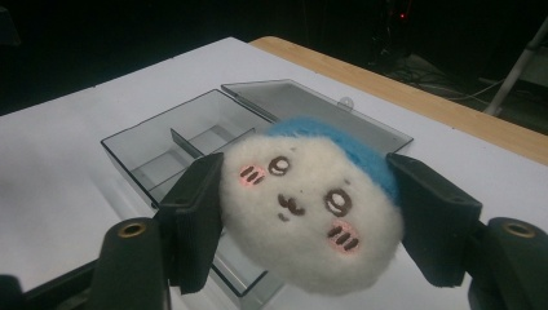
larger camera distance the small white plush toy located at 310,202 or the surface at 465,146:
surface at 465,146
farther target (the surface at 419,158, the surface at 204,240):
surface at 419,158
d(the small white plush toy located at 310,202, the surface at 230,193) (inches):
0.9
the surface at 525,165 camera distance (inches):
11.3
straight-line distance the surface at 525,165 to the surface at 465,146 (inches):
2.2
